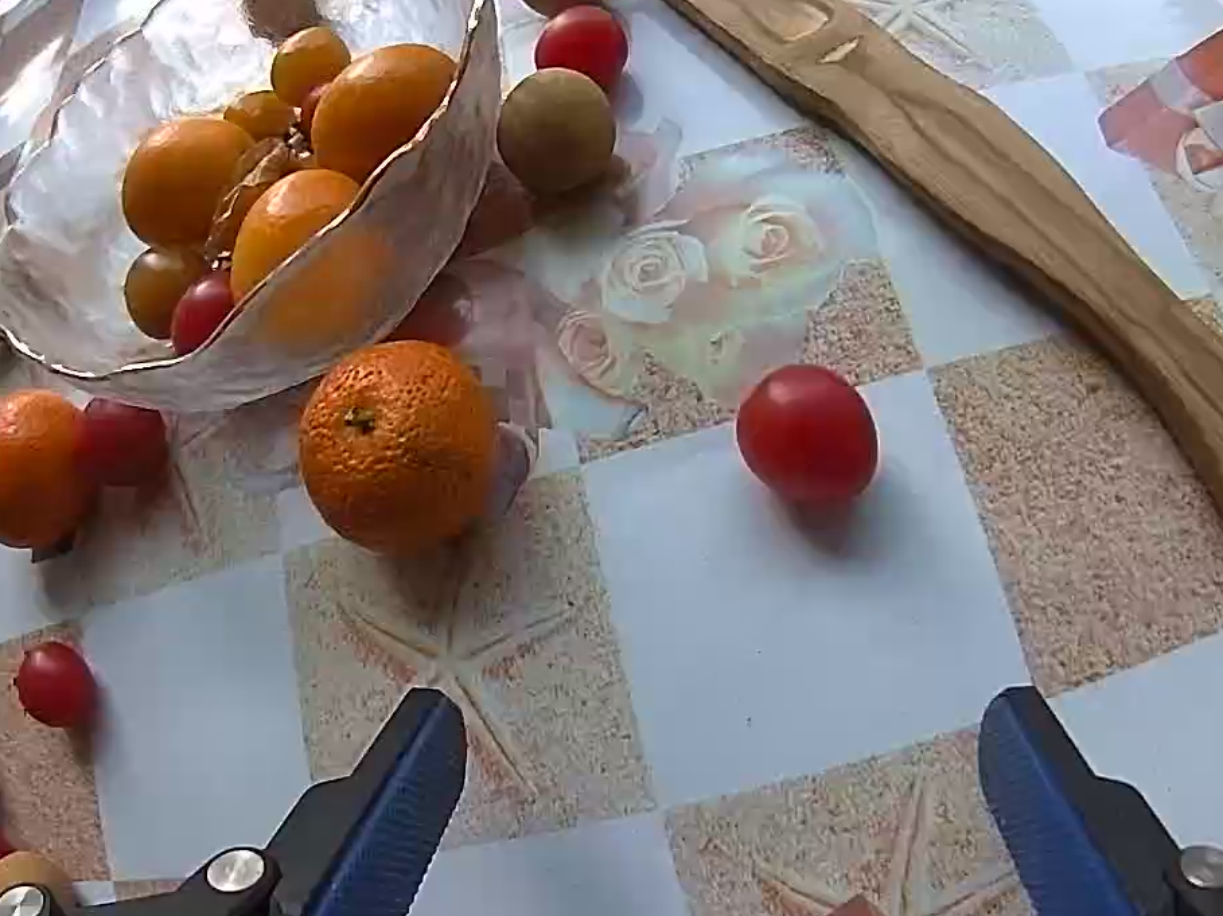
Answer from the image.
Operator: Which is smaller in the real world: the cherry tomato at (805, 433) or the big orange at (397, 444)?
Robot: The cherry tomato
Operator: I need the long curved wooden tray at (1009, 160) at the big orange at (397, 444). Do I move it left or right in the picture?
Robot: Left
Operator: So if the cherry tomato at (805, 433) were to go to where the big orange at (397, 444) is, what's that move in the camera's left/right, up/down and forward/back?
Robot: Left: 6.5 cm, down: 0.2 cm, back: 0.4 cm
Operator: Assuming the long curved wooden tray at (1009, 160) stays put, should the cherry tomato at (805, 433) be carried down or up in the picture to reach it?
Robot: Up
